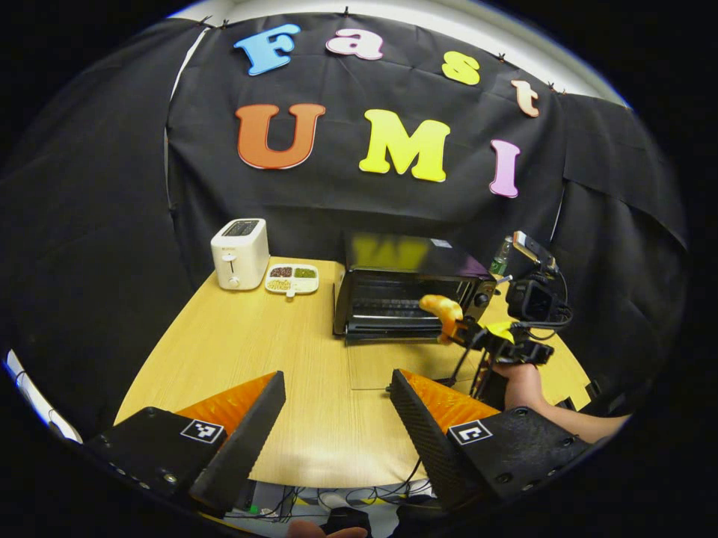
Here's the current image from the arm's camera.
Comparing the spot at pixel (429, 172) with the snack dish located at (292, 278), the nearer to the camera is the snack dish located at (292, 278).
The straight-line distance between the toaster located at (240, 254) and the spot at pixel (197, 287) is 50.8 cm.
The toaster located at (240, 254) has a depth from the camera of 51.3 cm.
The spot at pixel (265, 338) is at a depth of 43.9 cm.
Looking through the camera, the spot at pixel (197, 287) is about 82.0 cm away.
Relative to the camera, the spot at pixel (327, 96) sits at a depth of 58.7 cm.
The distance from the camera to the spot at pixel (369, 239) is 52.3 cm.
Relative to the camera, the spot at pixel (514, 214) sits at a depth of 84.9 cm.
